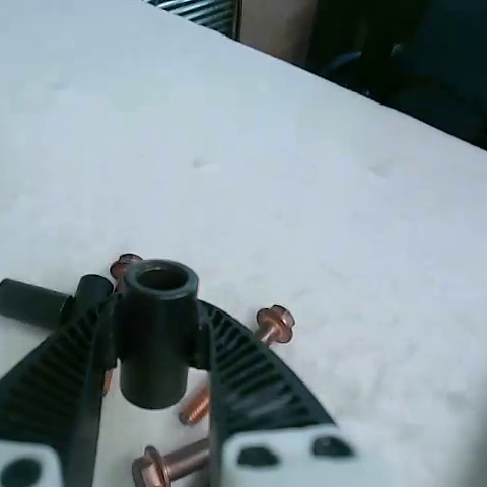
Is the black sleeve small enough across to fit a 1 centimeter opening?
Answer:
no
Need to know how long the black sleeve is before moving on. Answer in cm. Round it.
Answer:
around 4 centimeters
